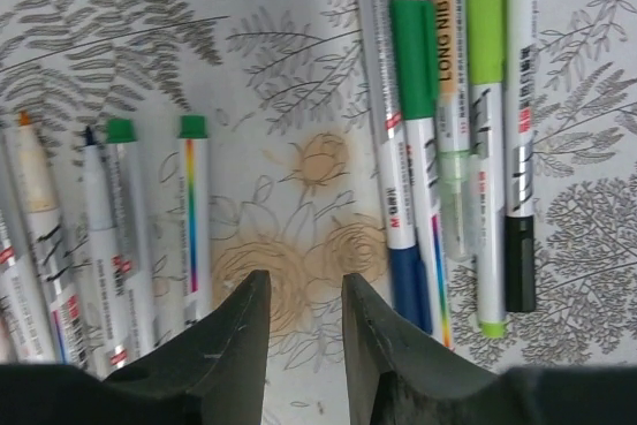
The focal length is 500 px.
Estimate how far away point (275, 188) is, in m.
0.19
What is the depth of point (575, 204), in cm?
20.1
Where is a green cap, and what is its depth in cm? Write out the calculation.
Location: (414, 15)
Endpoints: (396, 59), (436, 56)
Size in pixels = sqrt((436 - 396)^2 + (59 - 56)^2) = 40 px
Actual size ≈ 1.4 cm
Distance from the camera = focal length * actual size / size in pixels = 500 * 1.4 / 40 = 17.5 cm
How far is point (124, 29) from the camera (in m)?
0.17
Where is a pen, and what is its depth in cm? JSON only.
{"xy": [485, 7], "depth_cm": 16.9}
